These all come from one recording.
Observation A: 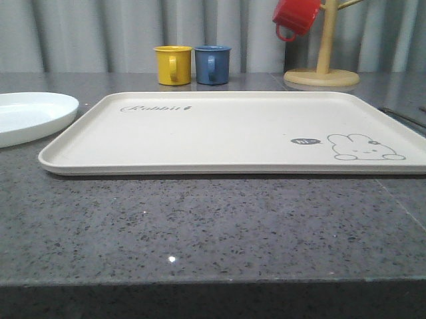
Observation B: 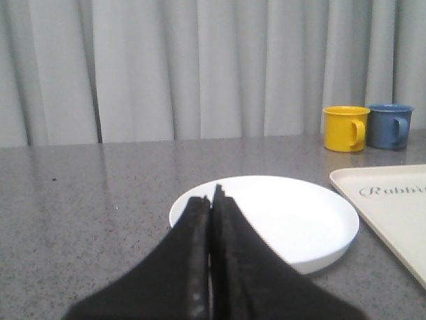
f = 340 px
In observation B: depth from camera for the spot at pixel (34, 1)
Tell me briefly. 24.7 inches or so.
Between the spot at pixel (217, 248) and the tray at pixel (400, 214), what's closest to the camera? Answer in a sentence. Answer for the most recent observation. The spot at pixel (217, 248) is closest.
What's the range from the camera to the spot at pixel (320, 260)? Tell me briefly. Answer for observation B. 10.8 inches.
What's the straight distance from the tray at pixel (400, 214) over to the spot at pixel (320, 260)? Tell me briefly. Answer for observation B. Roughly 5.7 inches.
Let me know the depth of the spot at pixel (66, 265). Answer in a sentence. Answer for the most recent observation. The spot at pixel (66, 265) sits about 12.2 inches away.
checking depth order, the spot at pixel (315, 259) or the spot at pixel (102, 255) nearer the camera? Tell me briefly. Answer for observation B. The spot at pixel (315, 259).
